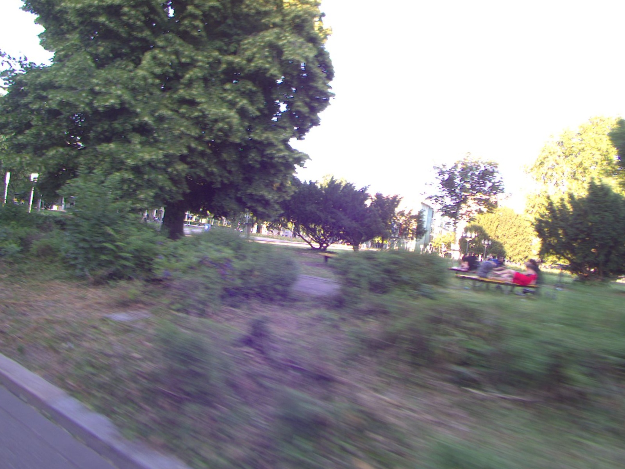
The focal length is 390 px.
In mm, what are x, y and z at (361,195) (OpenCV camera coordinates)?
(3118, -2363, 24562)

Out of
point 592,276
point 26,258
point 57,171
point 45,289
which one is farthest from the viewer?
point 592,276

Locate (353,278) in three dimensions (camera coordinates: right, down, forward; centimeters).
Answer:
(65, 67, 602)

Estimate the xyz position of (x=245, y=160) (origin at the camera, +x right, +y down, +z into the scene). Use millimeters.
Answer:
(-2279, -2421, 13230)

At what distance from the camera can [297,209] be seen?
2453 centimetres

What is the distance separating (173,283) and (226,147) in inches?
278

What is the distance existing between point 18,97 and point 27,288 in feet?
25.4

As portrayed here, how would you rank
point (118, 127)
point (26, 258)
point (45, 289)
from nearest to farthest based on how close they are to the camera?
point (45, 289) < point (26, 258) < point (118, 127)

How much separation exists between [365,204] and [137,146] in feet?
68.1

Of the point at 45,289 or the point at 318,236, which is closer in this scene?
the point at 45,289

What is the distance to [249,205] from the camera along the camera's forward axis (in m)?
13.5

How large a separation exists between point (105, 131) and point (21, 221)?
3171 millimetres

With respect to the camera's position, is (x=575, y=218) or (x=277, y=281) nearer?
(x=277, y=281)

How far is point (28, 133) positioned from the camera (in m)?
10.0

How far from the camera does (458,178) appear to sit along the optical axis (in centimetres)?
2179

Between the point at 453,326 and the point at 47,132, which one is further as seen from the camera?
the point at 47,132

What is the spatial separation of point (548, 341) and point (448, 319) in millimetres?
994

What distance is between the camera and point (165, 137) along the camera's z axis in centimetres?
1064

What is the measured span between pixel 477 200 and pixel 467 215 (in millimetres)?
1566

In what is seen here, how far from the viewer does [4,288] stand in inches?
240

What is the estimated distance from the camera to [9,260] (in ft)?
23.7

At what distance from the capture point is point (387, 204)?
1066 inches

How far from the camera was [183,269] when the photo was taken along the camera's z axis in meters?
6.34
